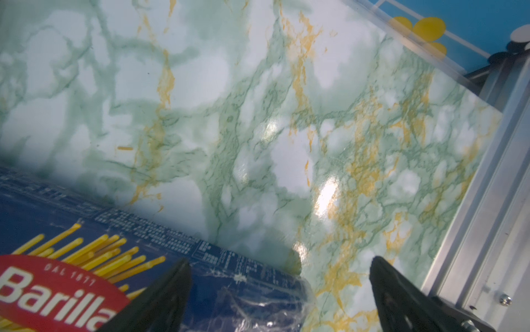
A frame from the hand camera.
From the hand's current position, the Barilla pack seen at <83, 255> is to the left.
